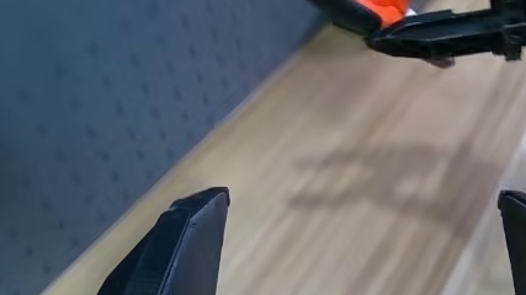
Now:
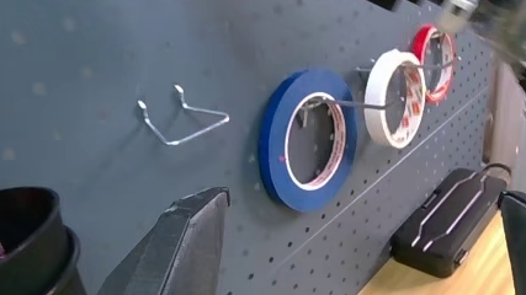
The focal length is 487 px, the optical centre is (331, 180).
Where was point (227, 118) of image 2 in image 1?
out of view
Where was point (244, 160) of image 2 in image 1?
out of view
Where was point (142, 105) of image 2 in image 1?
out of view
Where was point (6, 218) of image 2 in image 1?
out of view
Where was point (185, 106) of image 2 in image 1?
out of view
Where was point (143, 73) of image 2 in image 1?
out of view
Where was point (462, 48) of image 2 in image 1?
out of view
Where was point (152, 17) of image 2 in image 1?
out of view
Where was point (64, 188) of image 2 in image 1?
out of view
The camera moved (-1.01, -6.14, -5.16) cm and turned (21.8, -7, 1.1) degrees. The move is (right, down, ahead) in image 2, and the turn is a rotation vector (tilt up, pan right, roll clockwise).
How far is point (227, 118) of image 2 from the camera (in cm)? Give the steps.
Same point in image 1: out of view, so can't triangulate
Depth ≈ 33.3 cm
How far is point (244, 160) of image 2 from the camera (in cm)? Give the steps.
Same point in image 1: out of view, so can't triangulate
Depth ≈ 35.2 cm
